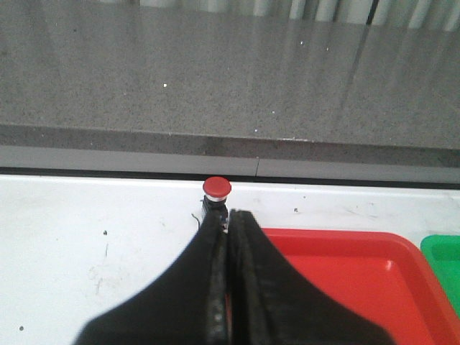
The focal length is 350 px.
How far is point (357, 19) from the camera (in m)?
1.086
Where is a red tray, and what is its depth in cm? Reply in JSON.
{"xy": [376, 273], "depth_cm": 46.6}
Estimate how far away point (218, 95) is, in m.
0.631
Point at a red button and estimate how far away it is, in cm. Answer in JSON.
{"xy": [216, 186], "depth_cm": 41.6}
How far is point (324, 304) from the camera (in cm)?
6.8
